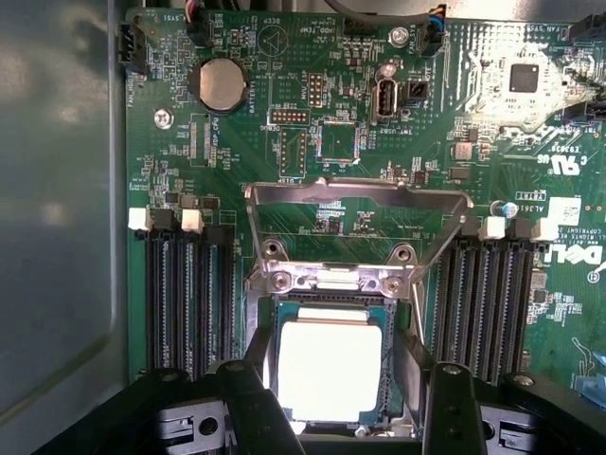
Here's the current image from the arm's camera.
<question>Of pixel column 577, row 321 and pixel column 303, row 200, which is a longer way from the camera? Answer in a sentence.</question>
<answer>That's pixel column 577, row 321.</answer>
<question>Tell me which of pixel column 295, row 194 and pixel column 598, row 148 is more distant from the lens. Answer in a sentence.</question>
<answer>Pixel column 598, row 148 is the farther one.</answer>
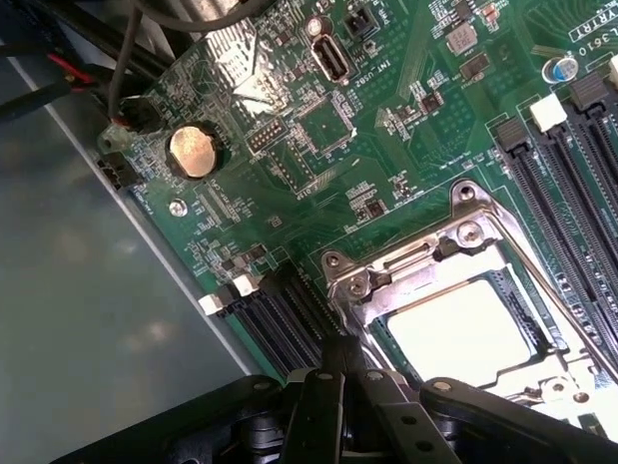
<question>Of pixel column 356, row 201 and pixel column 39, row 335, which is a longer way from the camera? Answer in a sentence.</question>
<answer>That's pixel column 356, row 201.</answer>
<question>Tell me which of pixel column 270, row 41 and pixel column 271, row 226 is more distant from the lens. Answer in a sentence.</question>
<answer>Pixel column 271, row 226 is the farther one.</answer>
